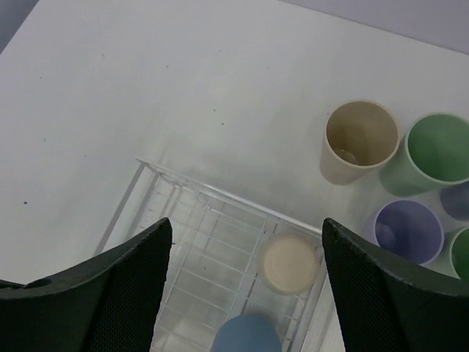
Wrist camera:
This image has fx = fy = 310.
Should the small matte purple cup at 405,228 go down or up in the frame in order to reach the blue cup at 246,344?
down
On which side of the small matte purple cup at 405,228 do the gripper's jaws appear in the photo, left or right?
left
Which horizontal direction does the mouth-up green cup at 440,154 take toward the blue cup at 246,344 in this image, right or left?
left
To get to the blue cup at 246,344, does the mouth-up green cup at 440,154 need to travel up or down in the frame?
down
